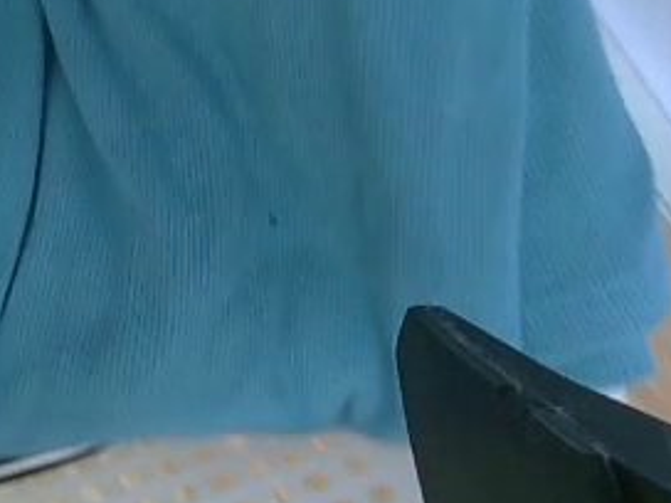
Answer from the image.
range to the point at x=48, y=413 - 9 inches.
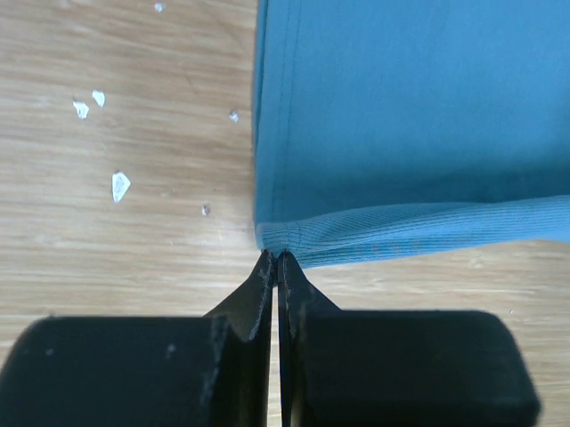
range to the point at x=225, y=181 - 8 inches.
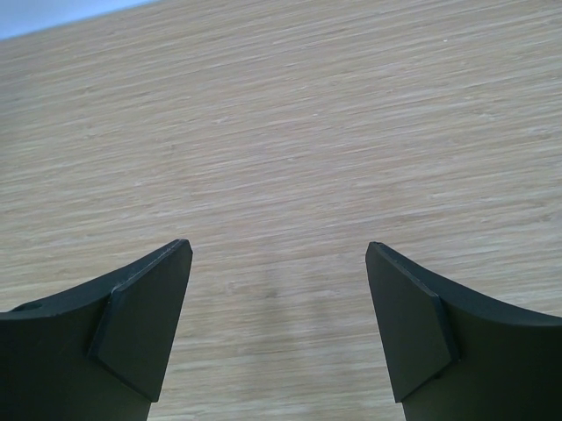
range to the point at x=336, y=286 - 10 inches.
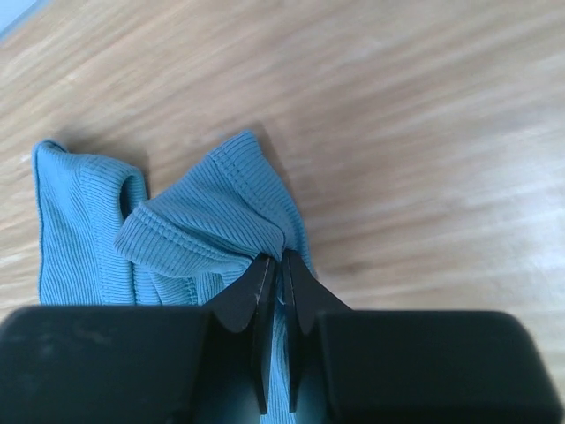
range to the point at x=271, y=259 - 5 inches.
